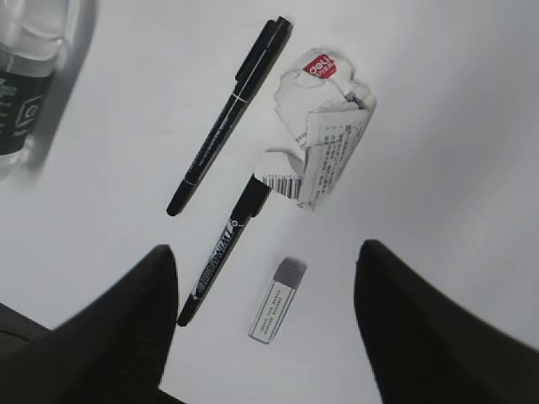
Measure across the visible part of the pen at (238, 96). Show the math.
Actual size ≈ 13.9 cm
Opposite edges: (169, 214), (284, 19)
Size in pixels = √((284 - 169)² + (214 - 19)²) = 226 px
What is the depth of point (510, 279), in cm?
24.5
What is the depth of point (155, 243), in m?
0.29
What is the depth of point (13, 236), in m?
0.31
